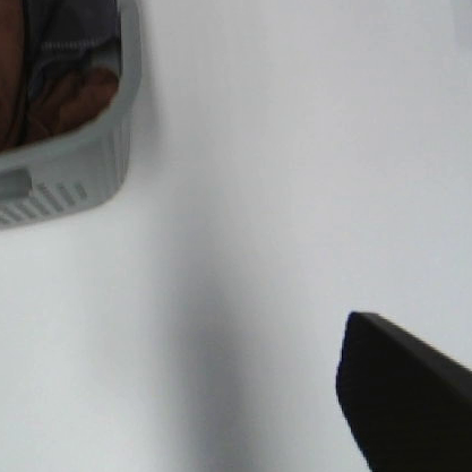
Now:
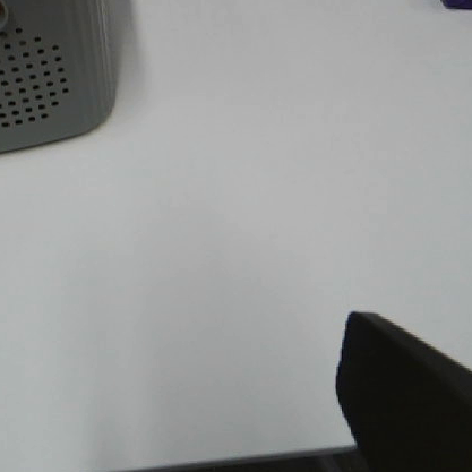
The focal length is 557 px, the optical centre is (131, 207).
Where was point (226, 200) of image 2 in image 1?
[242, 295]
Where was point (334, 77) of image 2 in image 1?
[360, 142]
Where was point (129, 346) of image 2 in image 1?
[151, 450]
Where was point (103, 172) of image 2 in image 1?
[120, 255]
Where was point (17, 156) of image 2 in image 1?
[30, 231]
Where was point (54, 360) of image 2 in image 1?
[85, 462]
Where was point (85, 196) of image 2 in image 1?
[103, 284]
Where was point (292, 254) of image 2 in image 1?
[301, 358]
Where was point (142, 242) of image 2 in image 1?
[160, 340]
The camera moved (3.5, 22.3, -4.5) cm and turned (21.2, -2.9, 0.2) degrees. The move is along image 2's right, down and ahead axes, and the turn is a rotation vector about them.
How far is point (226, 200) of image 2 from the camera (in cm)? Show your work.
Same point in image 1: (242, 295)
Lens distortion: small
Without the rotation = (242, 295) rotated by (-21.2, 2.9, -0.2) degrees = (291, 533)
Disparity in y = 533 - 200 = 333 px
Pixels from centre = 533 - 207 = 326 px
Depth = (focal length · move down - pixels from centre · move ahead) / disparity = (557 · 22.3 - 326 · (-4.5)) / 333 = (12421.1 - (-1467)) / 333 = 13888.1 / 333 = 41.7 cm
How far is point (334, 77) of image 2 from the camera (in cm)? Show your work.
Same point in image 1: (360, 142)
Lens distortion: small
Without the rotation = (360, 142) rotated by (-21.2, 2.9, -0.2) degrees = (401, 352)
Disparity in y = 352 - 77 = 275 px
Pixels from centre = 352 - 207 = 145 px
Depth = (focal length · move down - pixels from centre · move ahead) / disparity = (557 · 22.3 - 145 · (-4.5)) / 275 = (12421.1 - (-652.5)) / 275 = 13073.6 / 275 = 47.5 cm
